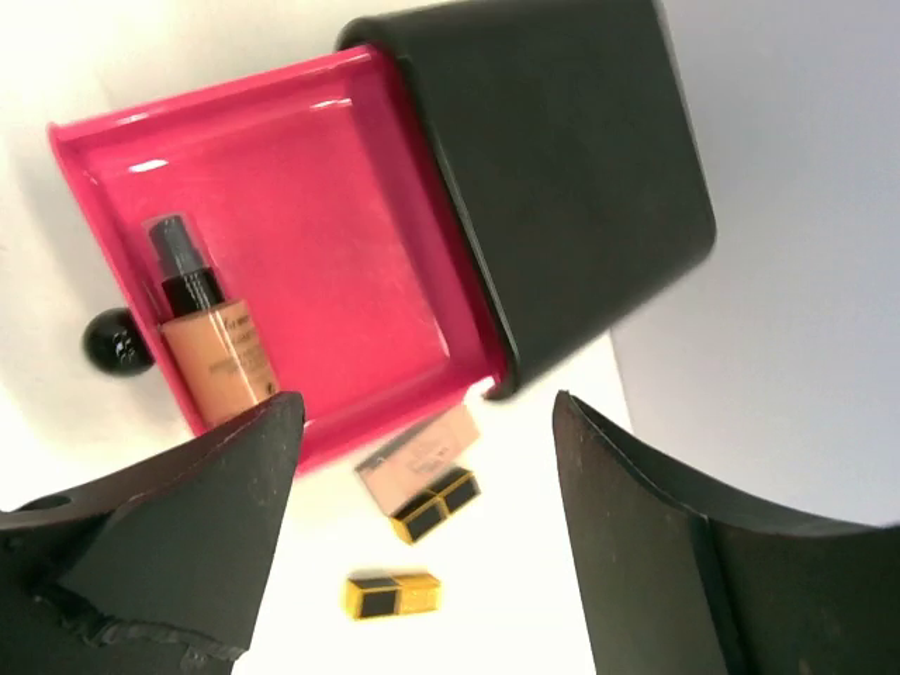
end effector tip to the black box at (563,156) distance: 0.186 m.
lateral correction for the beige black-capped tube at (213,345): Left.
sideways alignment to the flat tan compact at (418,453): Left by 0.020 m.
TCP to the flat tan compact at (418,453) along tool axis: 0.128 m.
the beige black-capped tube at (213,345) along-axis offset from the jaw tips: 0.066 m.
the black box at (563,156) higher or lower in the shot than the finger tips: Higher.
